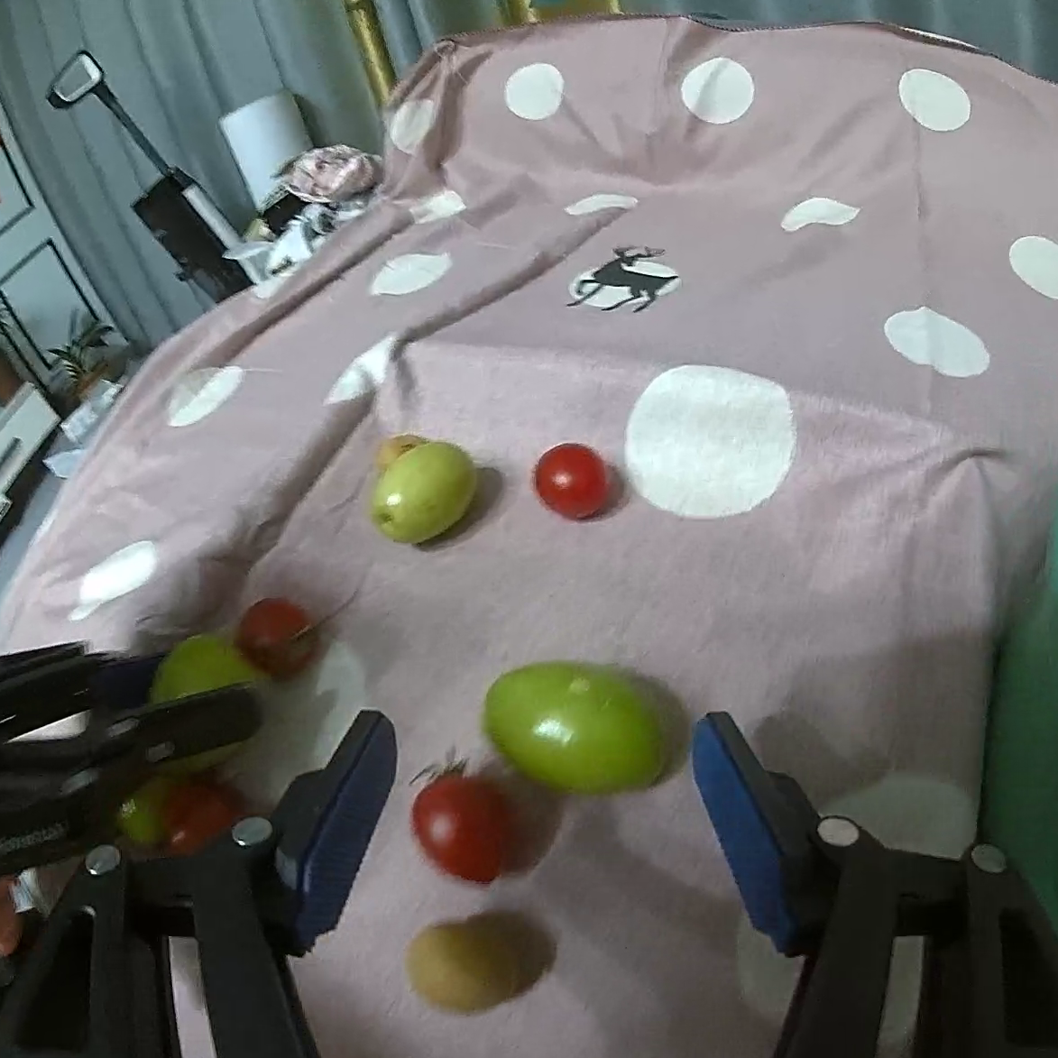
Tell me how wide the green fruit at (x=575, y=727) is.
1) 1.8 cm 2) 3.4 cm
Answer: 2) 3.4 cm
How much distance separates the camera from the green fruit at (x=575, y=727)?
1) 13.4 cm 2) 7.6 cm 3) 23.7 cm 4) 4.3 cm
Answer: 1) 13.4 cm
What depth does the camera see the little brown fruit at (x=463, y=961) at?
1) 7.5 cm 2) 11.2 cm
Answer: 2) 11.2 cm
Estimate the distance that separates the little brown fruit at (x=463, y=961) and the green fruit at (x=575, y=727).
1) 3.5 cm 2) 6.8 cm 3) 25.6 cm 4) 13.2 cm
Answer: 2) 6.8 cm
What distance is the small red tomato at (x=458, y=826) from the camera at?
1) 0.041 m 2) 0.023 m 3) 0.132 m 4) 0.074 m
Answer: 3) 0.132 m
